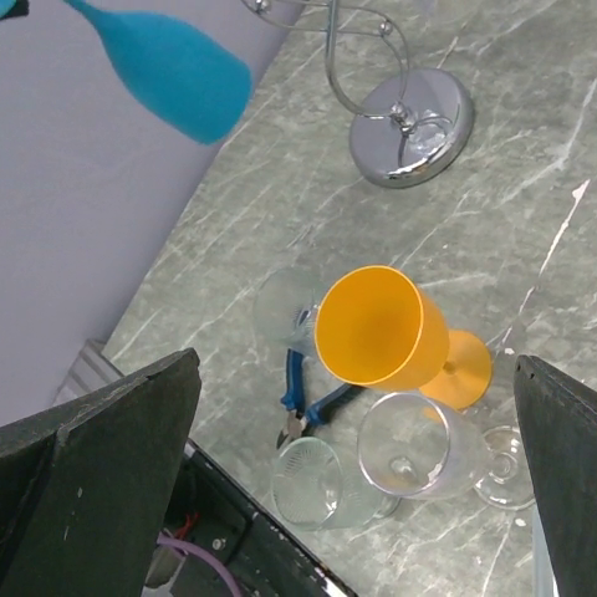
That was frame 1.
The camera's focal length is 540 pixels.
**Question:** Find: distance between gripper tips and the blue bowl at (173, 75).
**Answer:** 351 millimetres

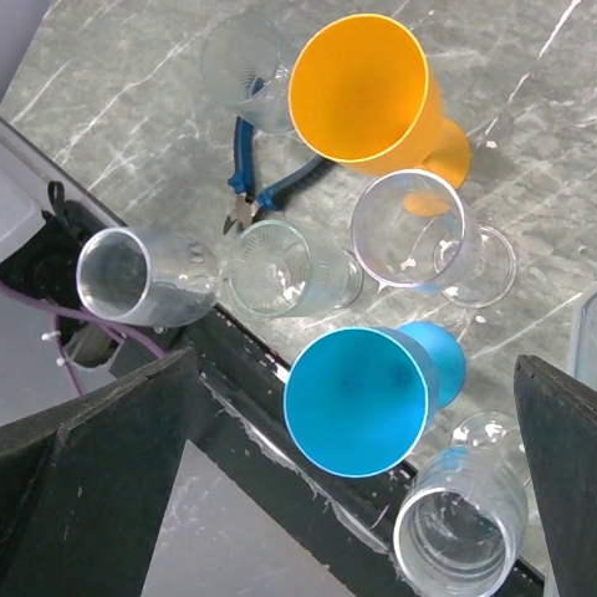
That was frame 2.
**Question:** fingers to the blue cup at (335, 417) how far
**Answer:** 202 millimetres

